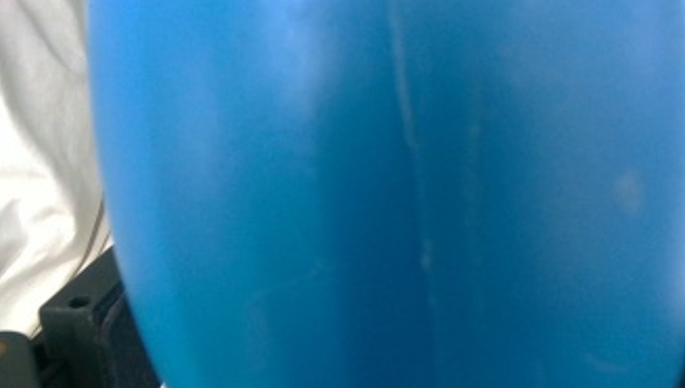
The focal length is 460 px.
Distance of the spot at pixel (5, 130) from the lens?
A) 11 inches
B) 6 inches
A)
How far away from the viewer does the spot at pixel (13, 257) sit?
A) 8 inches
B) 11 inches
B)
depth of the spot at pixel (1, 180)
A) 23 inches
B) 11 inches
B)
